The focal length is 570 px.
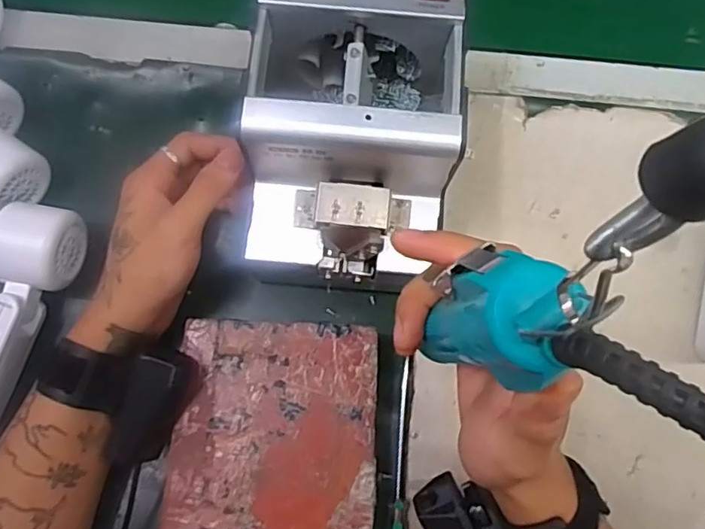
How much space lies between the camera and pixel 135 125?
453 mm

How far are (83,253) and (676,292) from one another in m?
0.447

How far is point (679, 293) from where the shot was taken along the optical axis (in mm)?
439

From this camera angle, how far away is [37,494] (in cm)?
34.1

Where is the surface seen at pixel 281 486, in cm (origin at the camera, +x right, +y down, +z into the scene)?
(-4.5, 13.8, 36.7)

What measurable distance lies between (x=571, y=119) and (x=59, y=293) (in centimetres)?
41.9

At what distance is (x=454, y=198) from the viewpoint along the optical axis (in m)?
0.450

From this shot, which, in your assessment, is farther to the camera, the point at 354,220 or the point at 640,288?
the point at 640,288

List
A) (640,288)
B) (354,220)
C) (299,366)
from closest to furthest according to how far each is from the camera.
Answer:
(354,220) < (299,366) < (640,288)

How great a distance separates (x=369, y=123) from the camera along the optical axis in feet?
1.019

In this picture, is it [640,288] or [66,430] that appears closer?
[66,430]

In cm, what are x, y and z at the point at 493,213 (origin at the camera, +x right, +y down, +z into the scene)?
(11.0, -4.1, 44.7)

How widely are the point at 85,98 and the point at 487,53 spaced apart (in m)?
0.332

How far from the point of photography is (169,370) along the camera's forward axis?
35.1 centimetres

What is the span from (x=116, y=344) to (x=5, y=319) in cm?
8.5

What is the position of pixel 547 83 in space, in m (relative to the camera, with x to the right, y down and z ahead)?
(0.164, -0.152, 0.472)

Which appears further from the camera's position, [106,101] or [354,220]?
[106,101]

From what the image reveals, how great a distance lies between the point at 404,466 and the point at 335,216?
0.185 metres

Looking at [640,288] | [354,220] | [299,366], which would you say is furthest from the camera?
[640,288]

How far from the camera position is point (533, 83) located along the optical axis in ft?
1.546

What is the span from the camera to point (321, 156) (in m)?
0.325

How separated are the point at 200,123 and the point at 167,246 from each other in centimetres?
15.1

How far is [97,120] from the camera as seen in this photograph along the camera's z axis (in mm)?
451
